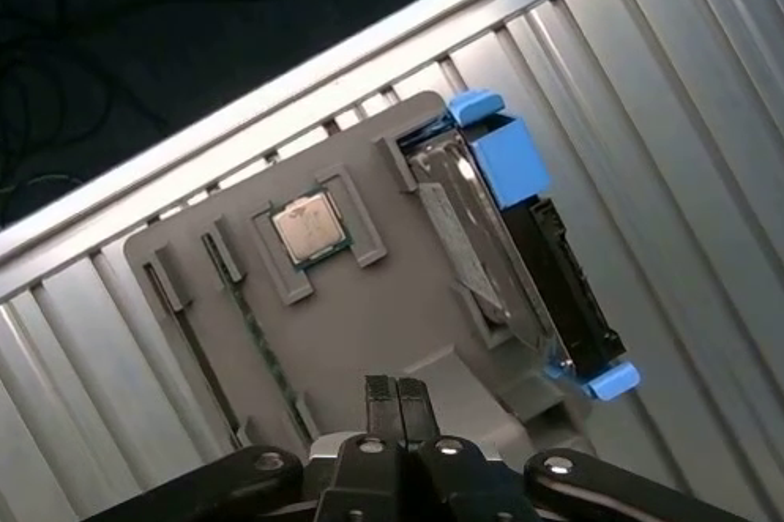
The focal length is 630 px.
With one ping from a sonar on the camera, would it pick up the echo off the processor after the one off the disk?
Yes.
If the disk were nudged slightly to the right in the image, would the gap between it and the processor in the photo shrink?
No.
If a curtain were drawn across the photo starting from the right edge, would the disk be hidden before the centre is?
Yes.
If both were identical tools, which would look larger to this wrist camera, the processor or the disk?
The disk.
